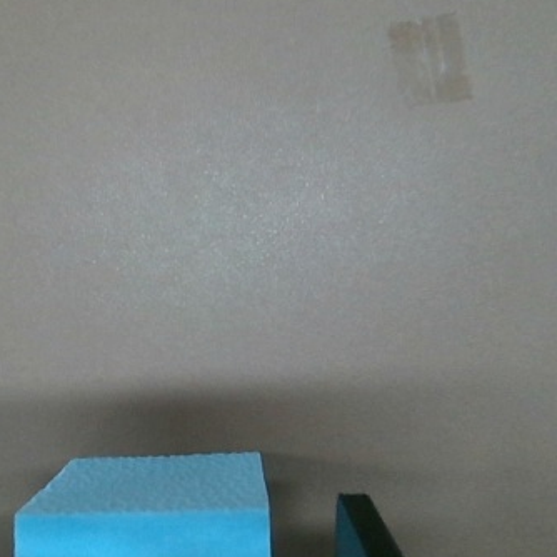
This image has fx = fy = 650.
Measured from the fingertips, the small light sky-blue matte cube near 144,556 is 0.03 m away.
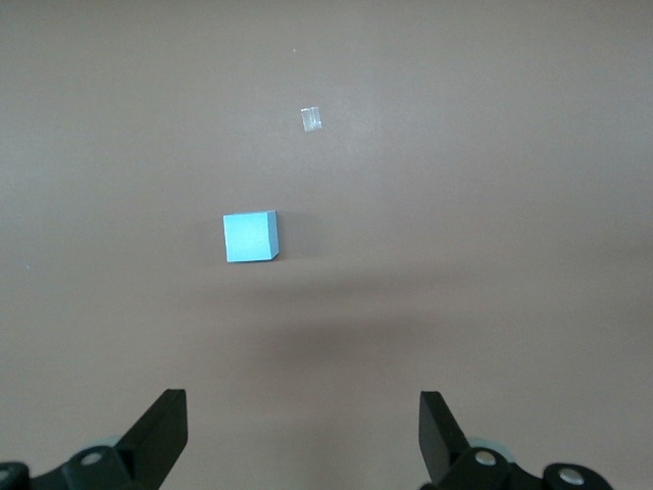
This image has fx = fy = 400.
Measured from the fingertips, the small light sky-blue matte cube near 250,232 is 0.36 m away.
